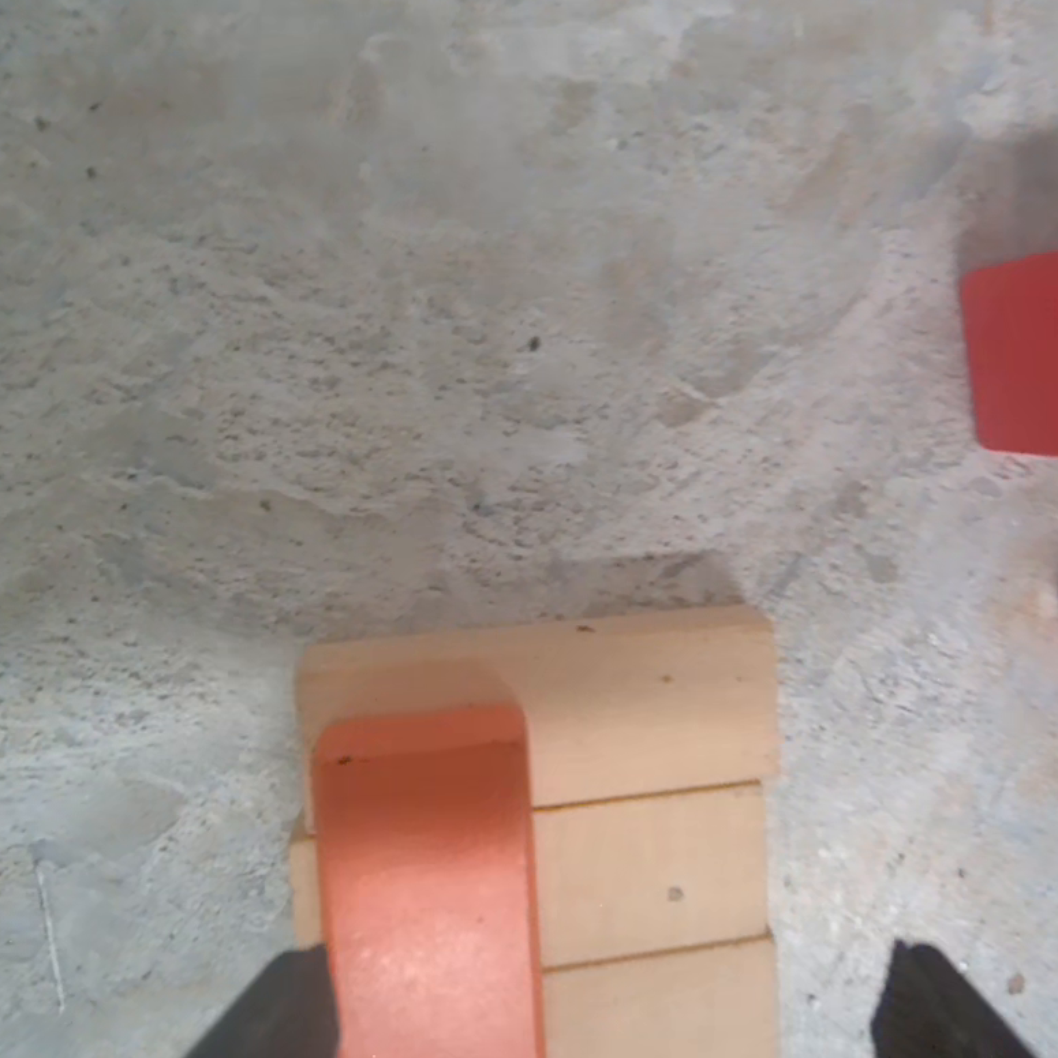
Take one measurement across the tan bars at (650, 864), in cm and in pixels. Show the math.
Actual size ~ 2.4 cm
Opposite edges: (642, 799), (661, 949)
Apparent size = sqrt((661 - 642)**2 + (949 - 799)**2) = 151 px
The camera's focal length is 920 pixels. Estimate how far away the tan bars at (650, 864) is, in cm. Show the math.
Depth = focal length * actual size / apparent size = 920 * 2.4 / 151 = 14.6 cm
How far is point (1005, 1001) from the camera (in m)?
0.17
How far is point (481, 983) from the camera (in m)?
0.13
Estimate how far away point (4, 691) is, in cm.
14.2
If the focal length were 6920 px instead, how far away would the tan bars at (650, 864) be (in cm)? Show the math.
Depth = focal length * actual size / apparent size = 6920 * 2.4 / 151 = 110.0 cm
